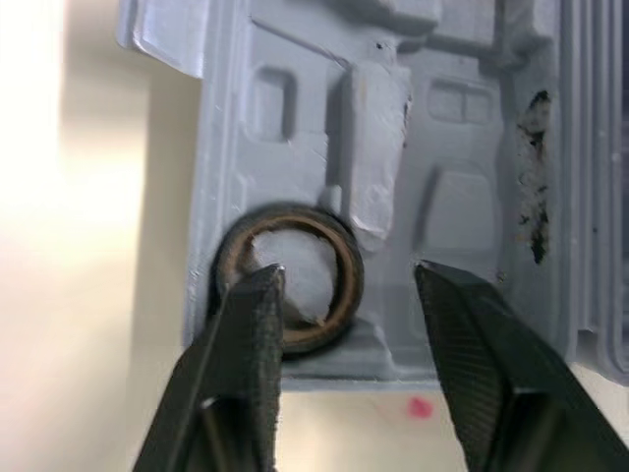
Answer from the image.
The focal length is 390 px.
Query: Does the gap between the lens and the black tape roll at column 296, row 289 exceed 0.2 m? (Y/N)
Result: N
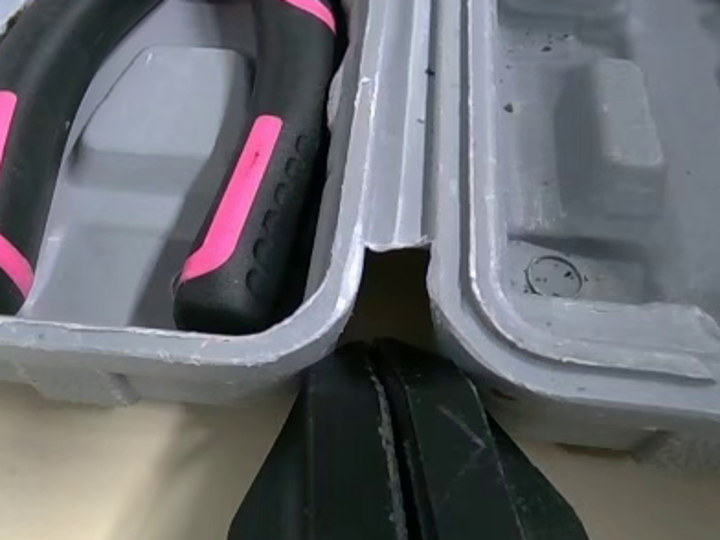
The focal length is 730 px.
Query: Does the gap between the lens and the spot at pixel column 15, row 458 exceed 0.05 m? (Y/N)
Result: Y
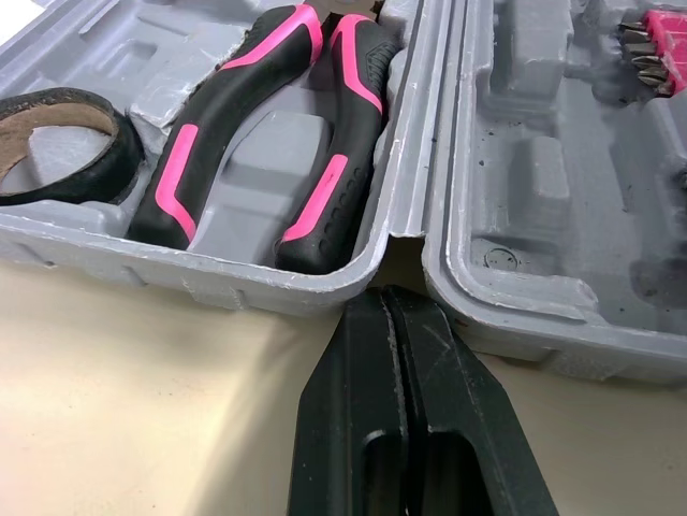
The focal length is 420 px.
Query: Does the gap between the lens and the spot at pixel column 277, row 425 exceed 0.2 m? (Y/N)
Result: N
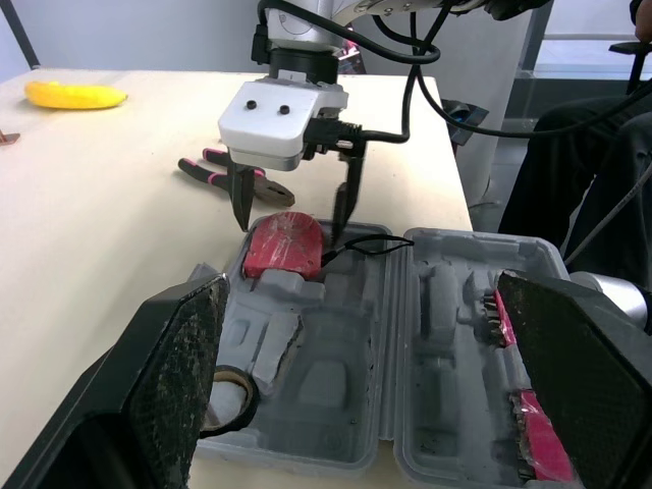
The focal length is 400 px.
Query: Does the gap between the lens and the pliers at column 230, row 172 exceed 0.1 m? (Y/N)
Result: Y
